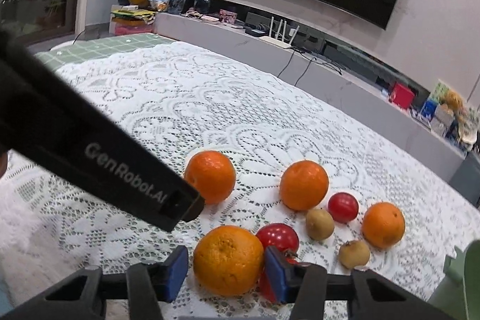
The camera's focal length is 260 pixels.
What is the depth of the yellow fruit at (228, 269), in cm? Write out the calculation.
True size ≈ 4.1 cm
Edges: (228, 225), (228, 295)
Size in the image = 295 − 225 = 70 px
Distance from the camera = focal length × true size / size in the image = 260 × 4.1 / 70 = 15.2 cm
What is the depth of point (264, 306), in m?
0.168
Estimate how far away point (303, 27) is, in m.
1.483
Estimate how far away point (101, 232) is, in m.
0.178
